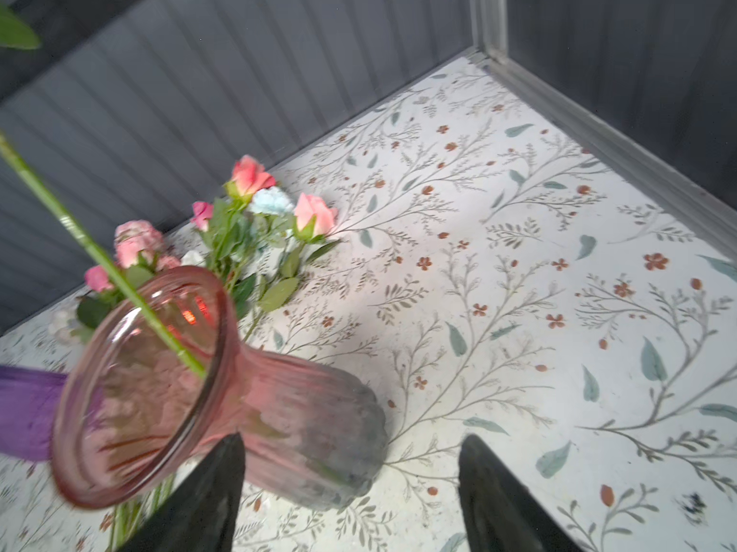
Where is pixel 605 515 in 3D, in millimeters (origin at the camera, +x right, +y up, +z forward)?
(155, -148, 225)

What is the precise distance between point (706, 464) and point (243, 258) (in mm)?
479

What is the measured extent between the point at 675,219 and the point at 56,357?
88.7cm

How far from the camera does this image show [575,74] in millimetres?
435

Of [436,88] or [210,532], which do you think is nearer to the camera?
[210,532]

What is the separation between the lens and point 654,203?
0.31 m

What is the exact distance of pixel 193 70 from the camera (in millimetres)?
475

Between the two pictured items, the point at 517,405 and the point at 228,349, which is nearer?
the point at 228,349

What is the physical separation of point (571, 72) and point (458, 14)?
21.6 centimetres

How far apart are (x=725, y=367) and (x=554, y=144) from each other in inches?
9.84

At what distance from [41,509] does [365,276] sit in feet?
1.65

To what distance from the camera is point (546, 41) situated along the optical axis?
18.07 inches

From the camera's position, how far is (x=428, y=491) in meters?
0.27

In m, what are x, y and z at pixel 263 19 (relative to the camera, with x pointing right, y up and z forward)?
(-0.154, 0.352, 0.457)

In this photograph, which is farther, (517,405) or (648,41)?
(648,41)

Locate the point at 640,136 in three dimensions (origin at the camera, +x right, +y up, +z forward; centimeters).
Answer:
(31.1, 15.0, 38.7)

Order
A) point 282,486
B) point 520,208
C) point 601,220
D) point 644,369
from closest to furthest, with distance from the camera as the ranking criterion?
1. point 282,486
2. point 644,369
3. point 601,220
4. point 520,208

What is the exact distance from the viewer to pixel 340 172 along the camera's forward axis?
0.51 metres

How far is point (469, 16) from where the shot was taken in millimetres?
540

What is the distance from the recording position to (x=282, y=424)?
177mm

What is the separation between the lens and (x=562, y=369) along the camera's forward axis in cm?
27.3

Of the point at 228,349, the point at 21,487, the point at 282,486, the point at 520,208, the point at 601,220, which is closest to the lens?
the point at 228,349

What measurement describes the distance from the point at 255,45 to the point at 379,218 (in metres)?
0.32
